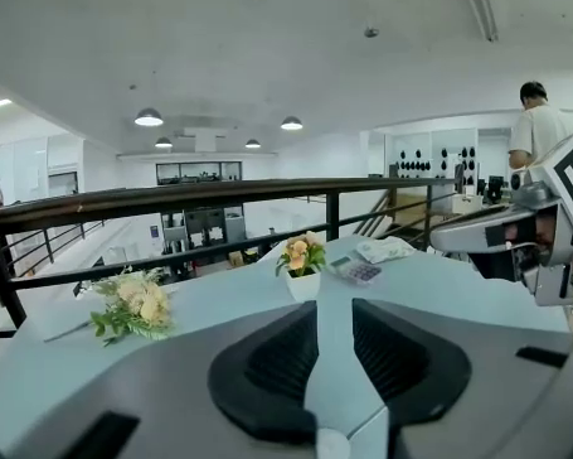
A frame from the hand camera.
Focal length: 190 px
Which of the surface at (477, 155) and the surface at (346, 288) is the camera farther from? The surface at (477, 155).
What's the distance between the surface at (334, 245) and the surface at (346, 288)? Roughly is fine. 30 cm.
Can you tell if the surface at (329, 273) is closer to the camera than the surface at (334, 245)? Reply YES or NO. YES.
What's the distance to the surface at (471, 233) from the camera position? Roughly is fine. 12 cm.
Let me check the distance from the surface at (471, 233) to the surface at (199, 165). Roughly is fine. 670 cm.
Find the distance between the surface at (199, 165) and the camera. Roughly is fine. 580 cm.
distance camera the surface at (467, 154)
Roughly is fine. 295 cm.
